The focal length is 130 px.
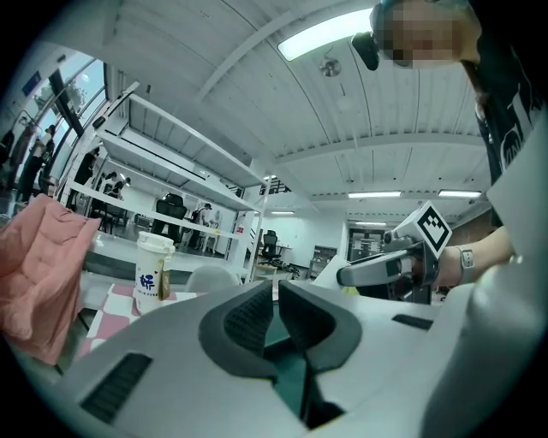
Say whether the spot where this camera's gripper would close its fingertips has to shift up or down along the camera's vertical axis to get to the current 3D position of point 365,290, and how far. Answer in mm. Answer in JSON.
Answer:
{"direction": "down", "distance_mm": 50}

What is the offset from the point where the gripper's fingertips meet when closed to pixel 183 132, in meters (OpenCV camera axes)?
(-0.925, -0.935, 0.904)

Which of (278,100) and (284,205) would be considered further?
(284,205)

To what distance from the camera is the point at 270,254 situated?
392.4 centimetres

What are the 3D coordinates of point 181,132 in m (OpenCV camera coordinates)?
(-0.949, -0.887, 1.010)

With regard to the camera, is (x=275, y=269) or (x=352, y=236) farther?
(x=352, y=236)

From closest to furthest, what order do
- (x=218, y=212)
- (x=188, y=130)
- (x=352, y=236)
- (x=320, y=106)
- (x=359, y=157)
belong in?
(x=188, y=130) → (x=320, y=106) → (x=359, y=157) → (x=218, y=212) → (x=352, y=236)

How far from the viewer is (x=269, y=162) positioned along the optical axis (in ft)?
8.826

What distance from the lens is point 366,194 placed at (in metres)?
2.606

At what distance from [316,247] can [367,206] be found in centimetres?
243.4

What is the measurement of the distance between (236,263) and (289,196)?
3.639 metres

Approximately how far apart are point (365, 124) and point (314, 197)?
9.295 ft

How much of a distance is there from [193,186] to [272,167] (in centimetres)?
192.4

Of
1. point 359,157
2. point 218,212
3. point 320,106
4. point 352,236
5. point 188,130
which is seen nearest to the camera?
point 188,130

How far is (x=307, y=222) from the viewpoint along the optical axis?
5078mm

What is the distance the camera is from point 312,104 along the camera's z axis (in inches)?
55.87

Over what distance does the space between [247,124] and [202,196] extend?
1.520 meters

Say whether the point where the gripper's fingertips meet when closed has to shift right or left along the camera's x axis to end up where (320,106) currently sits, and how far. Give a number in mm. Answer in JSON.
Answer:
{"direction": "right", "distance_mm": 650}

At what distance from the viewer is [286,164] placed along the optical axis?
2.779 m

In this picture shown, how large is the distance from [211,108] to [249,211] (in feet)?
5.970

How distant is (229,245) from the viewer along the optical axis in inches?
81.13

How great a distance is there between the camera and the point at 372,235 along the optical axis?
465.0 cm

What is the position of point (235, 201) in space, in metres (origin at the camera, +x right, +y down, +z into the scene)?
(-0.463, -0.209, 1.538)

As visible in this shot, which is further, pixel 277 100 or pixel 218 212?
pixel 218 212

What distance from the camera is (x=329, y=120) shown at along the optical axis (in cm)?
160.5

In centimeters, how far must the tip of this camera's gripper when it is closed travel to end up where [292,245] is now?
521.1

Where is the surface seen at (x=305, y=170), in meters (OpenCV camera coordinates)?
(0.785, -1.200, 3.079)
